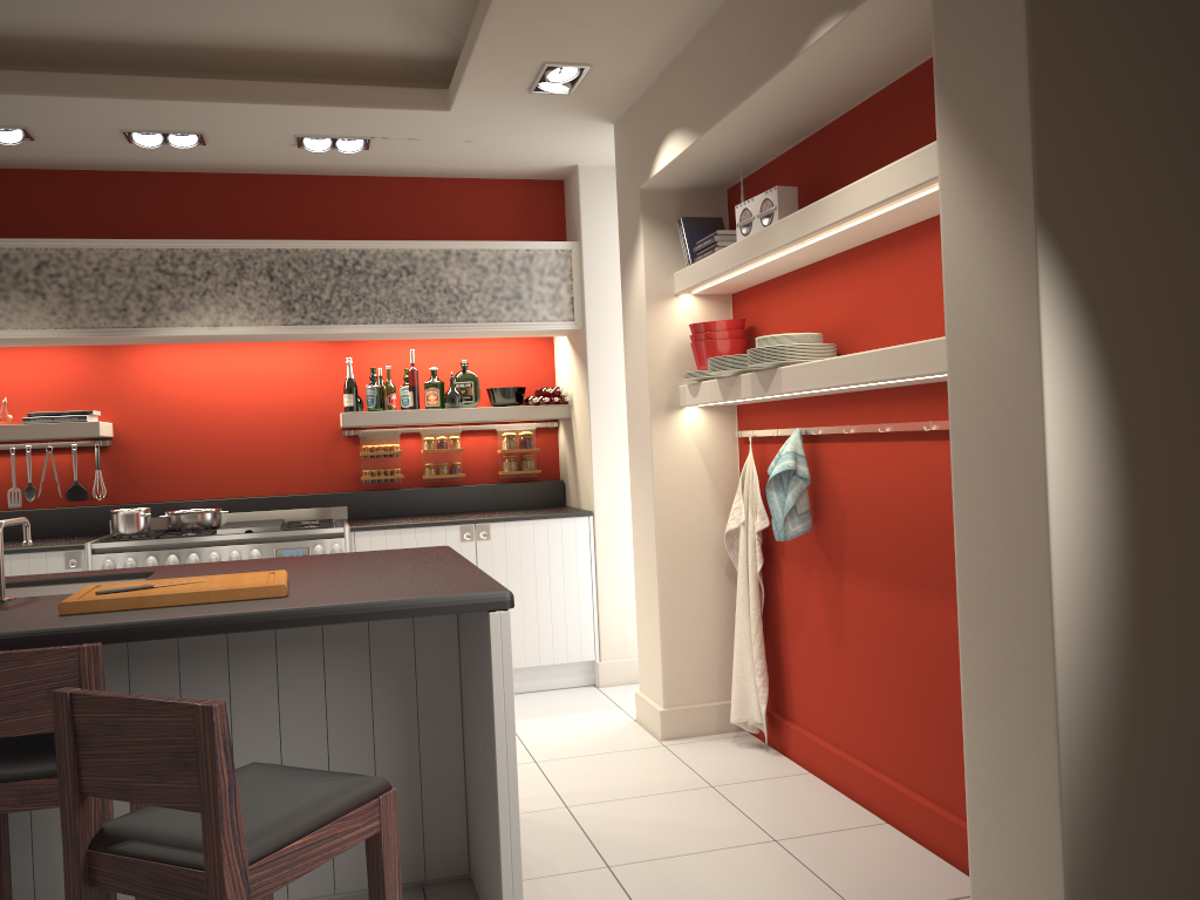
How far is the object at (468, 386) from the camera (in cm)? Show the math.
Opposite edges: (462, 359), (471, 407)
True span ≈ 30.3 cm
Span in pixels = √((471 − 462)² + (407 − 359)²) = 49 px
Focal length ≈ 1040 px
Distance from the camera = focal length × true span ÷ span in pixels = 1040 × 30.3 ÷ 49 = 643.1 cm
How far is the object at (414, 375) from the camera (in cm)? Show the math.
Opposite edges: (410, 349), (415, 409)
True span ≈ 36.6 cm
Span in pixels = √((415 − 410)² + (409 − 349)²) = 60 px
Distance from the camera = focal length × true span ÷ span in pixels = 1040 × 36.6 ÷ 60 = 634.4 cm
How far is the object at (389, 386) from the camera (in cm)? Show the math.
Opposite edges: (387, 366), (391, 410)
True span ≈ 27.0 cm
Span in pixels = √((391 − 387)² + (410 − 366)²) = 44 px
Distance from the camera = focal length × true span ÷ span in pixels = 1040 × 27.0 ÷ 44 = 638.2 cm
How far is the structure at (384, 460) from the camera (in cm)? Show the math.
Opposite edges: (381, 429), (381, 484)
True span ≈ 33.3 cm
Span in pixels = 484 − 429 = 55 px
Distance from the camera = focal length × true span ÷ span in pixels = 1040 × 33.3 ÷ 55 = 629.7 cm
